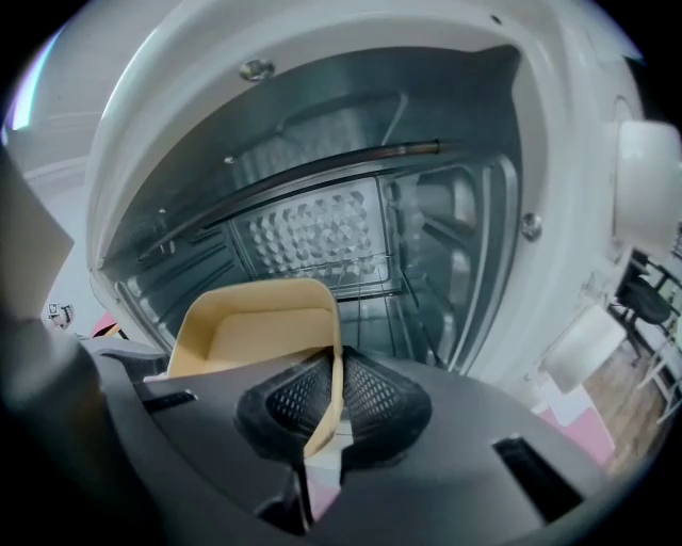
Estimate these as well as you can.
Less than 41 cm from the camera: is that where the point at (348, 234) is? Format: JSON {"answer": true}
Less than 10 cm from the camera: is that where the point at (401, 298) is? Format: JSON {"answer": false}
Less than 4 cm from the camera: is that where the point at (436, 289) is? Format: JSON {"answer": false}
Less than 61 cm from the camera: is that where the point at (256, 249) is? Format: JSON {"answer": true}
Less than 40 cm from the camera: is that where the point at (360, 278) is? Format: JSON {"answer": true}
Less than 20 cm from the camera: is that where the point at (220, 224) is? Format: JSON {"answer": false}
